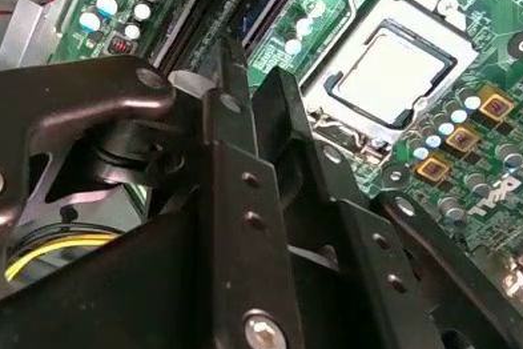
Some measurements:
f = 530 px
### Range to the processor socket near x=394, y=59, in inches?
8 inches

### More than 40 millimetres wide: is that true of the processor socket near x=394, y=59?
yes

